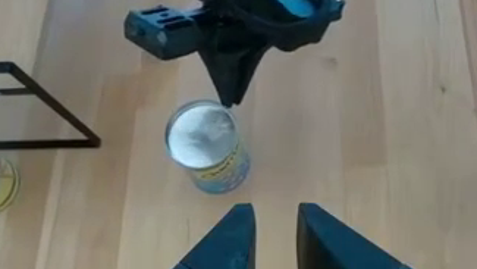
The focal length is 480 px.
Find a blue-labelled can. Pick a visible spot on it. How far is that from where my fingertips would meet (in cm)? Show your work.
Where the fingertips would meet: at (272, 226), depth ≈ 11.0 cm
Blue-labelled can: at (206, 150), depth ≈ 41.9 cm
Ahead = object depth - fingertip depth = 41.9 - 11.0 = 30.9 cm
Right of the fingertips ≈ -3.0 cm
Down from the fingertips ≈ -1.2 cm
Total distance = sqrt(ahead^2 + right^2 + down^2) = sqrt(30.9^2 + (-3.0)^2 + (-1.2)^2) = 31.1 cm
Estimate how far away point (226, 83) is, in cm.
40.9
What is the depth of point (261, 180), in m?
0.510
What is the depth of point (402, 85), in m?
0.522
